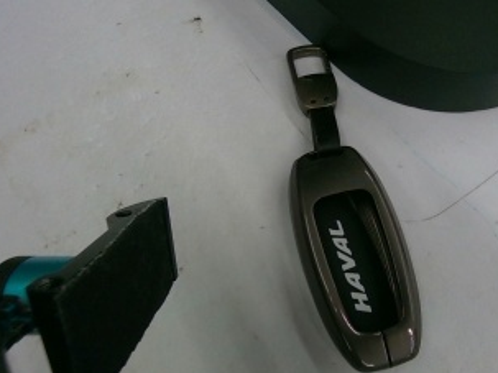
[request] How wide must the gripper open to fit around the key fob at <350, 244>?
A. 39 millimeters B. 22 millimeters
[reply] A
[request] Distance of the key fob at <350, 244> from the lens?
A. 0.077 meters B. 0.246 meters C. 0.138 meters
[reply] C
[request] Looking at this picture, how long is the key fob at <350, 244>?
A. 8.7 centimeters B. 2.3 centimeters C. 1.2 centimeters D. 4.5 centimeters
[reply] A
